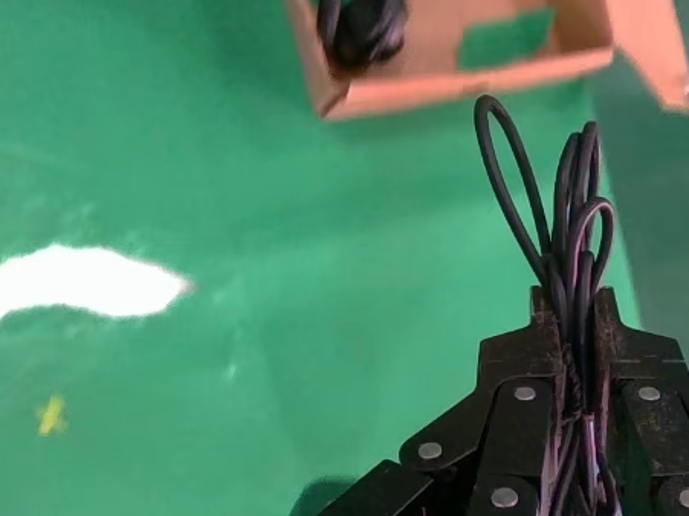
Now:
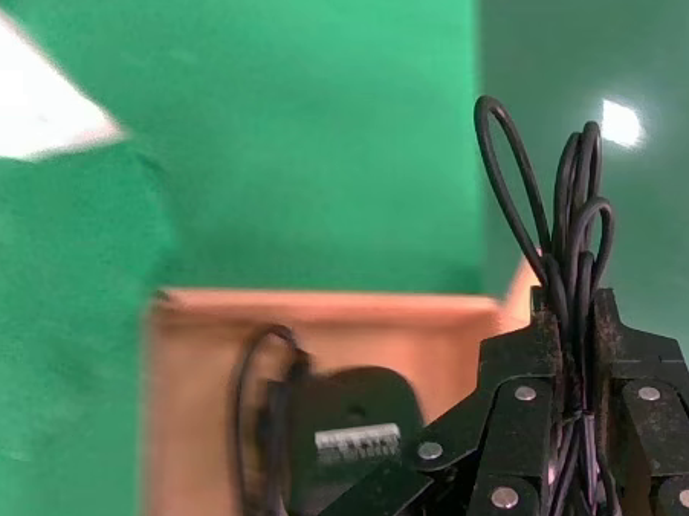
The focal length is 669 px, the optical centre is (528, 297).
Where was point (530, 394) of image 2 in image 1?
on the gripper
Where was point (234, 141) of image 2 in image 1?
out of view
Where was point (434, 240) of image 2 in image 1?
out of view
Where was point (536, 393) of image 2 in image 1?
on the gripper
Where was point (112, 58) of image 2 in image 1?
out of view
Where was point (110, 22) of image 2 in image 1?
out of view
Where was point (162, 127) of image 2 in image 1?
out of view
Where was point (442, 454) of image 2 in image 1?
on the gripper
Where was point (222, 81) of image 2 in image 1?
out of view
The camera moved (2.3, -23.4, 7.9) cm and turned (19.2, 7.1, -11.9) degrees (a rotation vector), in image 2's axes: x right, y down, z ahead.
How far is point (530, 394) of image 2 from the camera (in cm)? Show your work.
Match in image 1: it moves with the camera, so can't triangulate
Estimated depth ~ 11.4 cm
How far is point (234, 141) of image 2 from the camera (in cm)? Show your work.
Match in image 1: out of view, so can't triangulate
Estimated depth ~ 37.1 cm
